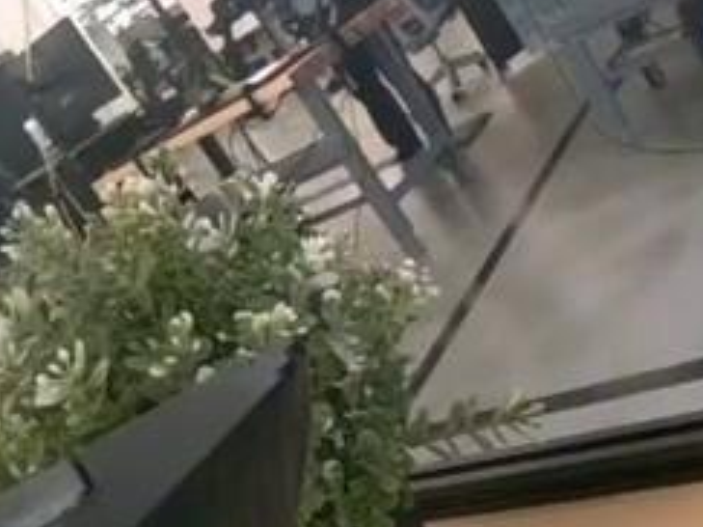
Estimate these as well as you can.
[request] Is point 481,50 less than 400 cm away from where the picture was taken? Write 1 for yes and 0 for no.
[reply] 1
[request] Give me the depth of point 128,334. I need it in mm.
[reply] It's 290 mm away.
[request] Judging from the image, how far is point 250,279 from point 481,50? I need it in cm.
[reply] I get 296 cm.
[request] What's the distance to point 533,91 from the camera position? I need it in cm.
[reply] Looks like 330 cm.
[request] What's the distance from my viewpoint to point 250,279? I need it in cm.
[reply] I'd say 30 cm.
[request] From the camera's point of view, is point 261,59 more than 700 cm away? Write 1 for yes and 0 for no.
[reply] 0
